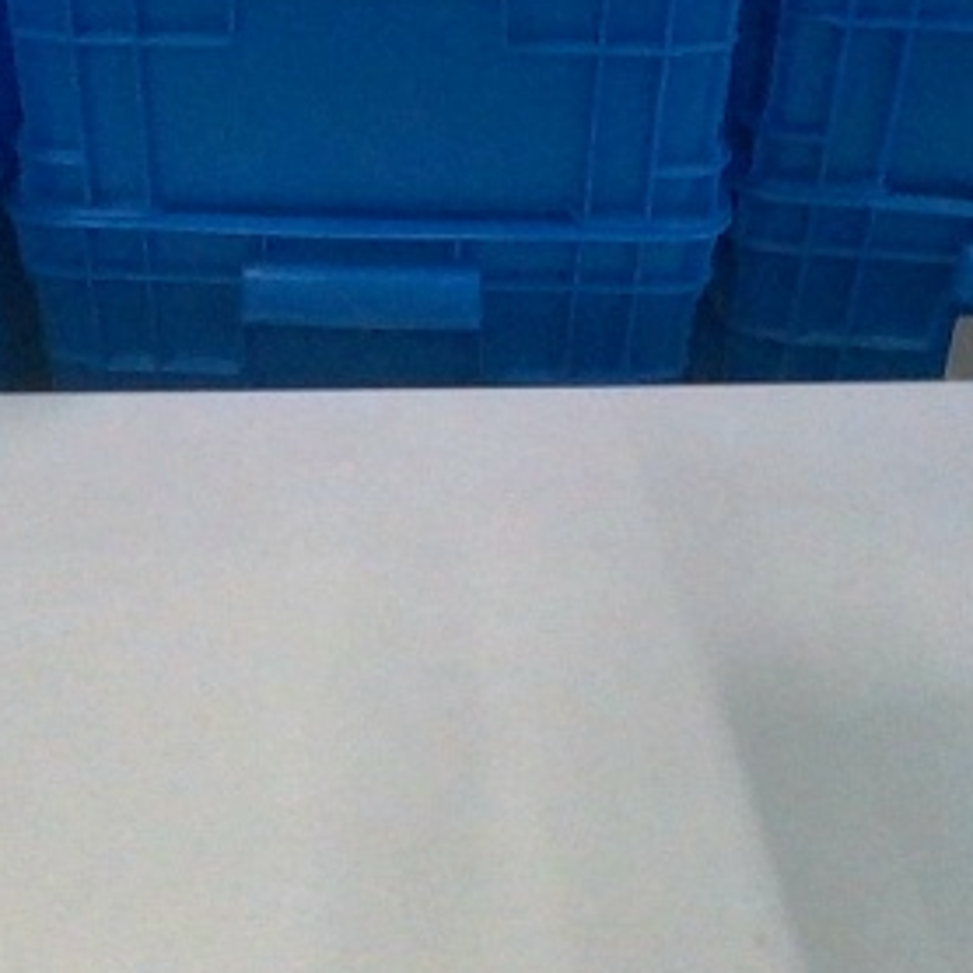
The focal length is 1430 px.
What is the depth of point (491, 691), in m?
0.447
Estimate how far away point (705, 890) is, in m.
0.381
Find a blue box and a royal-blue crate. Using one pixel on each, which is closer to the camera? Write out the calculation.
Blue box: at (155, 299), depth ≈ 63.2 cm
Royal-blue crate: at (449, 19), depth ≈ 56.2 cm
Depths: 56.2 < 63.2
Answer: royal-blue crate
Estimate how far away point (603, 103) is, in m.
0.583
